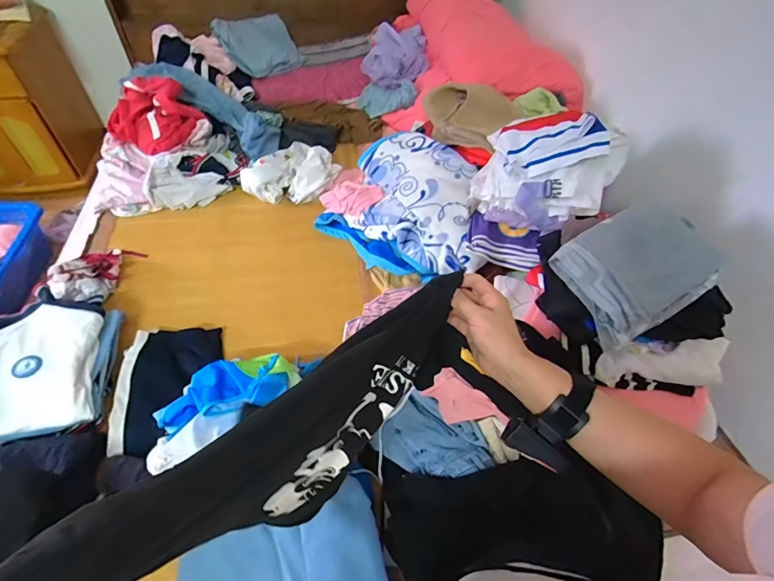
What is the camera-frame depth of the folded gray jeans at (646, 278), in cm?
75.8
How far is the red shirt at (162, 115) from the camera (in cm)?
124.1
